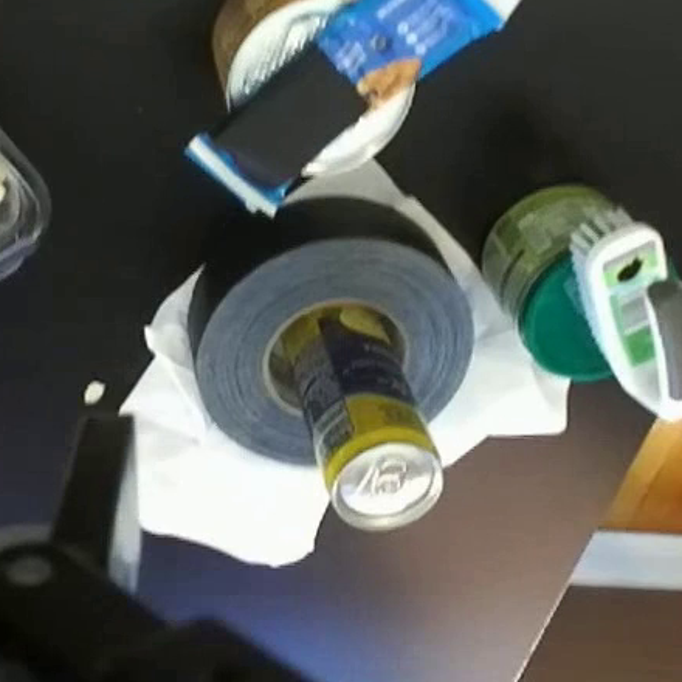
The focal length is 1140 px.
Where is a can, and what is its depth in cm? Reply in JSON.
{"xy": [382, 462], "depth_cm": 53.0}
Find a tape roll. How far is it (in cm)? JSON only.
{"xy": [326, 253], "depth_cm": 57.1}
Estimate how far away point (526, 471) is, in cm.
75.5
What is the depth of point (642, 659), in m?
2.03
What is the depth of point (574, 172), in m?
0.62
